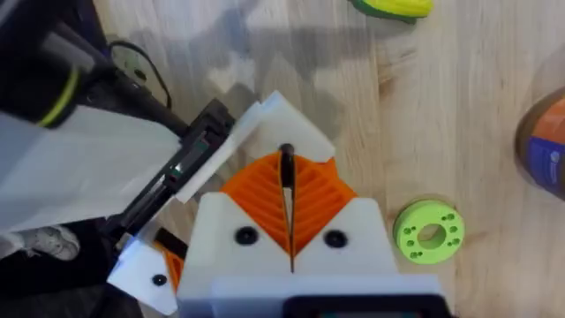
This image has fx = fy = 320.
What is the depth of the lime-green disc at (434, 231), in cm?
41.1
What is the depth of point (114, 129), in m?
0.146
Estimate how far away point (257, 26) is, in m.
0.347
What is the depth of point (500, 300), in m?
0.479
